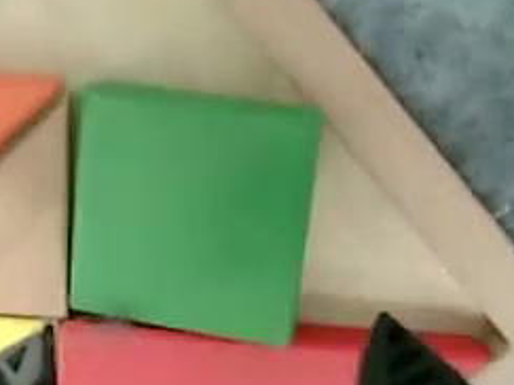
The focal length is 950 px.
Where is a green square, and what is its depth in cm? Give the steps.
Location: (193, 185)
Edge pixels: (74, 197), (307, 228)
Apparent size = sqrt((307 - 74)^2 + (228 - 197)^2) = 235 px
Actual size ≈ 3.6 cm
Depth = focal length * actual size / apparent size = 950 * 3.6 / 235 = 14.6 cm
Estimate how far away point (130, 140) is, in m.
0.144
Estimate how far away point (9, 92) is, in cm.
14.4
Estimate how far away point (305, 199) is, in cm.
14.5
